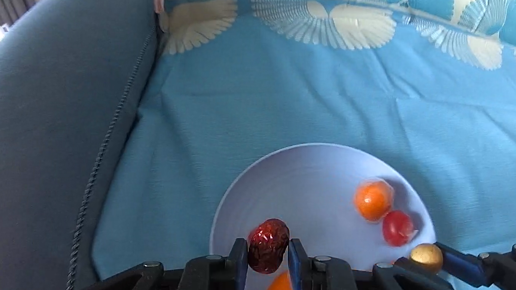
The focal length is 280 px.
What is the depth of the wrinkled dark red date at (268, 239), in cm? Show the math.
Actual span ≈ 2.9 cm
Edges: (268, 219), (268, 274)
Span in the image = 274 - 219 = 55 px
Depth = focal length * actual span / span in the image = 280 * 2.9 / 55 = 14.8 cm
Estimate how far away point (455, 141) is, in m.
0.314
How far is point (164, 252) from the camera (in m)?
0.234
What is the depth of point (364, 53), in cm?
40.0
